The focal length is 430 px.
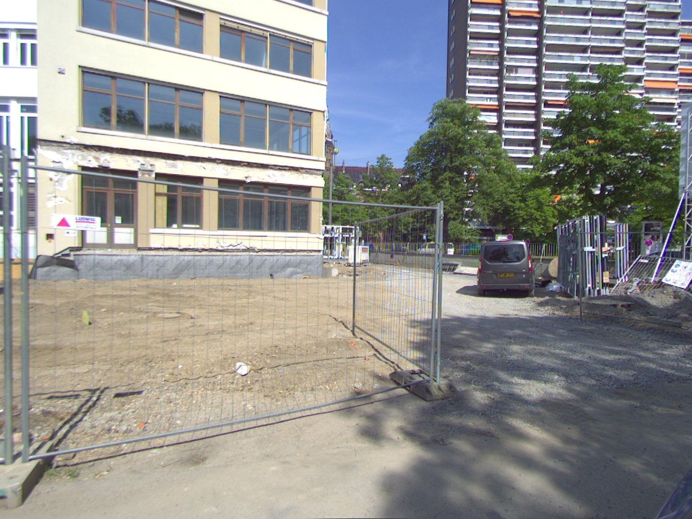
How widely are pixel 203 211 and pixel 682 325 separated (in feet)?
64.4

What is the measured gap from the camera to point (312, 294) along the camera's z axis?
1306 cm

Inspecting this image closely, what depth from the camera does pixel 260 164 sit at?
2308 centimetres

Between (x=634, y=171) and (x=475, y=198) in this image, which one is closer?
(x=634, y=171)

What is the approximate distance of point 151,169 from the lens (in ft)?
67.6

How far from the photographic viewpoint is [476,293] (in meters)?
14.6

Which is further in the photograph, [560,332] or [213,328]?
[560,332]

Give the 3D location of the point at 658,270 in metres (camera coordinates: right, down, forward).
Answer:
(12.60, 0.43, 16.85)

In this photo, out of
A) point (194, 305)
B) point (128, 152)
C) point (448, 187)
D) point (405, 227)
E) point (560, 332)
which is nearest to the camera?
point (560, 332)

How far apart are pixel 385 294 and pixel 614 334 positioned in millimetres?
6942

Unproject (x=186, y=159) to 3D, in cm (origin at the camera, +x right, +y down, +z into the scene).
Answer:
(-783, -472, 2136)

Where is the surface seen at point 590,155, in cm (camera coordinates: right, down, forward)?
(1231, -502, 2116)

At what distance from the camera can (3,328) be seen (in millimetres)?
7334

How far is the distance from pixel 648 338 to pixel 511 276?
5.91 metres

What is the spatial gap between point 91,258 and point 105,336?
15.0 meters

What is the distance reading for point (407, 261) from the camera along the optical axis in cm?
3228

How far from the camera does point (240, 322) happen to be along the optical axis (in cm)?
828

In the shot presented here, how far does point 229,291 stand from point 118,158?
10.9 metres

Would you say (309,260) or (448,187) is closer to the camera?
(309,260)

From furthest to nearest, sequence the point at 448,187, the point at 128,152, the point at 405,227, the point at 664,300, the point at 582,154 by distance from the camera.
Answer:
the point at 405,227 > the point at 448,187 > the point at 582,154 > the point at 128,152 > the point at 664,300

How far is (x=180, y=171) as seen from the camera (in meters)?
21.1

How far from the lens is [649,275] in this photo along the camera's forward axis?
586 inches

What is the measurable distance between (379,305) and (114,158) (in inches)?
602
